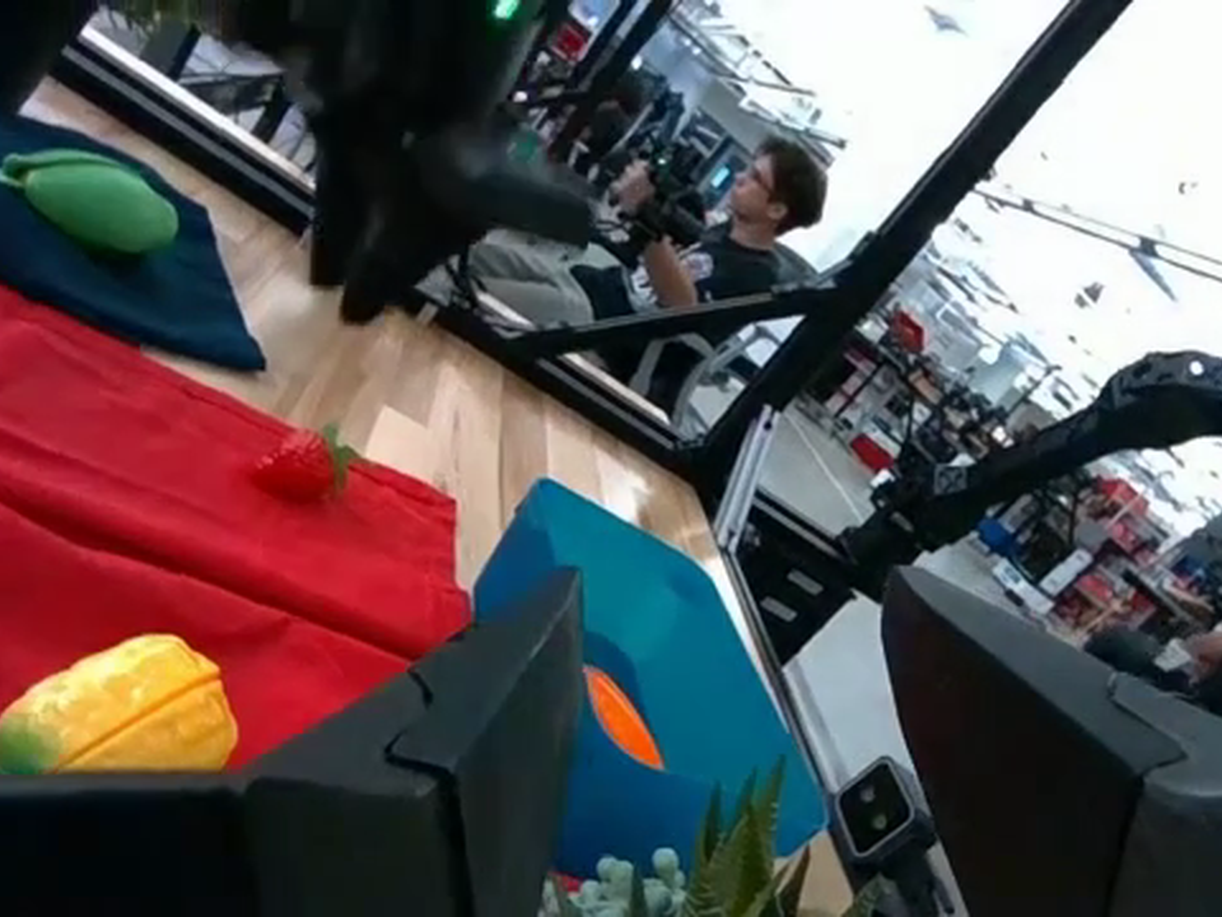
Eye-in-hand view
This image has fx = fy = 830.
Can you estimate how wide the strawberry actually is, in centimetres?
3.7 cm
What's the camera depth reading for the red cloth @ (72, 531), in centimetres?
28.8 cm
